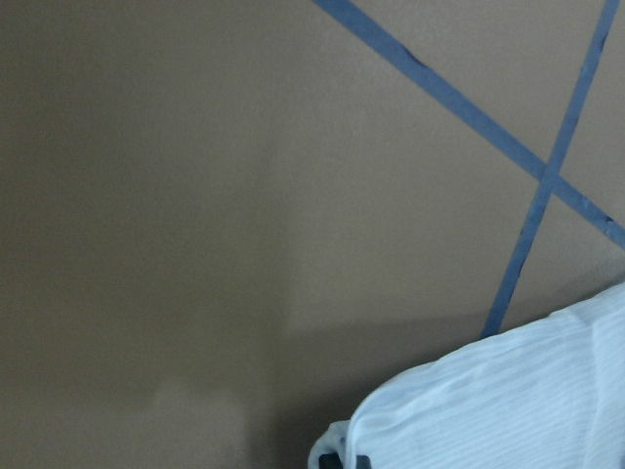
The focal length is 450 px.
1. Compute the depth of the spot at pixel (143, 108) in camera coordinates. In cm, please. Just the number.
14.7
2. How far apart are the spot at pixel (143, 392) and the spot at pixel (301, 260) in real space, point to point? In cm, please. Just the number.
7.1
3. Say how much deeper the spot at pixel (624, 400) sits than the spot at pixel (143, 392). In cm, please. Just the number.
9.6
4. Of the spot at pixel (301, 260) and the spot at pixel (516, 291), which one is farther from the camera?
spot at pixel (516, 291)
